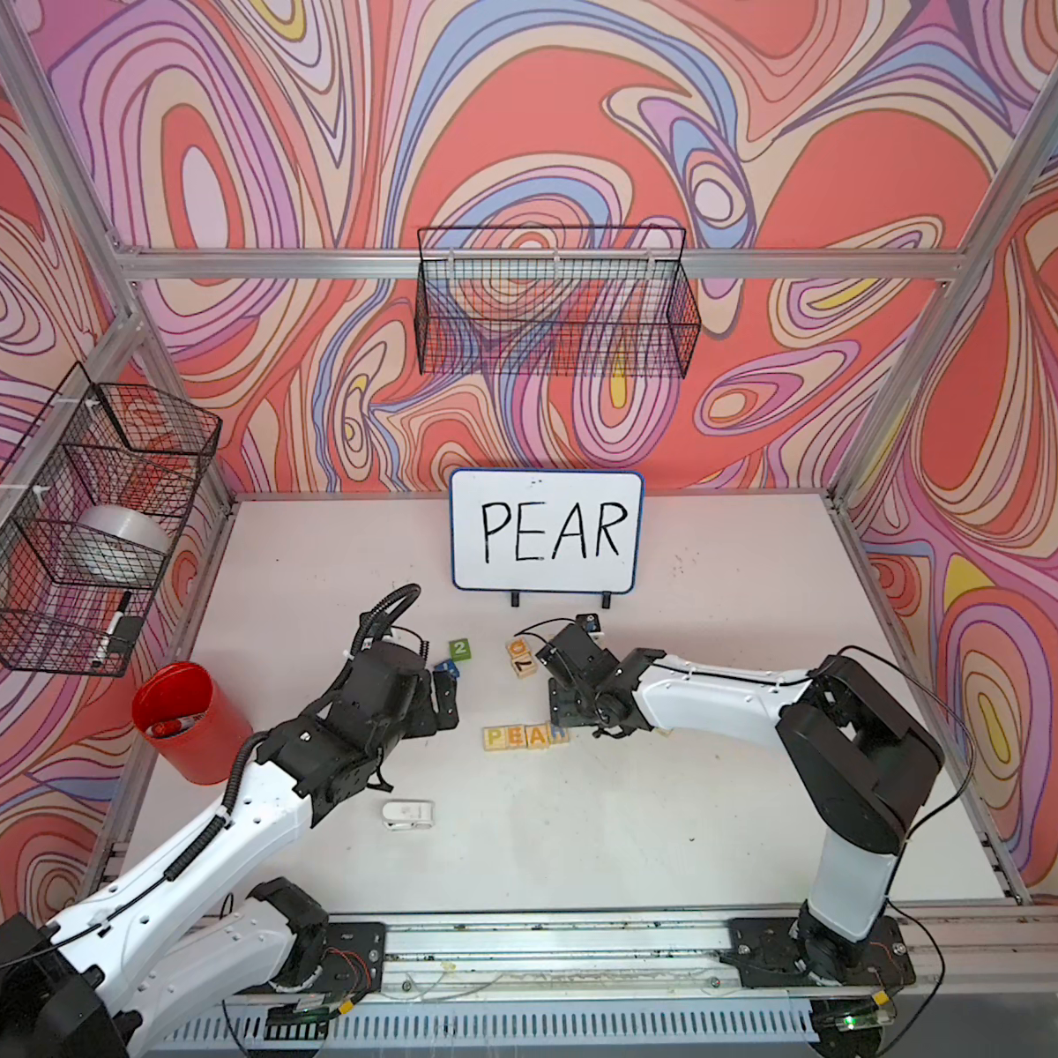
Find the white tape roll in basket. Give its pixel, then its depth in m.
(136, 547), 0.715 m
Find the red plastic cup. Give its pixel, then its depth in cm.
(189, 721), 84.7 cm
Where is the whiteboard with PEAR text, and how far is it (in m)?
(514, 530), 1.019 m
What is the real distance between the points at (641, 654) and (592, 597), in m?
0.355
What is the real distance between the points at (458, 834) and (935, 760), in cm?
55.7
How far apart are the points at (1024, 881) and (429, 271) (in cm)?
113.9
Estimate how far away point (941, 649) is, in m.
0.994
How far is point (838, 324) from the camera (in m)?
1.011
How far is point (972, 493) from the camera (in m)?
0.921
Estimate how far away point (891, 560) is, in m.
1.122
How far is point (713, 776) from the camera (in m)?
0.898
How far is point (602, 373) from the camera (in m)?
1.087
